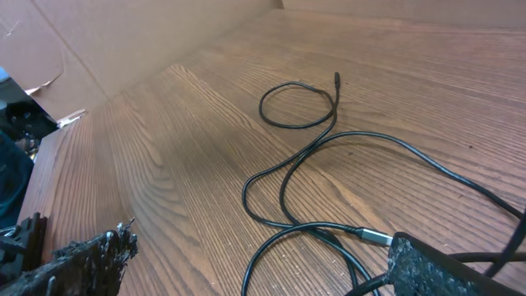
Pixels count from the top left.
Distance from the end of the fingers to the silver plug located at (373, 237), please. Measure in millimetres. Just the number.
184
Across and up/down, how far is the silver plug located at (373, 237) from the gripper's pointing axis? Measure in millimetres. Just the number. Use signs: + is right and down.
[101, 104]
